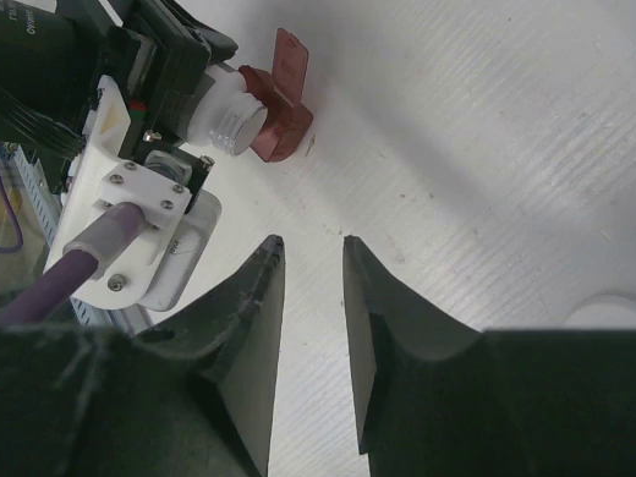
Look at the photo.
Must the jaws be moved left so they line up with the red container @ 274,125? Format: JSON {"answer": true}
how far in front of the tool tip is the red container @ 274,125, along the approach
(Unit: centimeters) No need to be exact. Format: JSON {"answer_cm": 13}
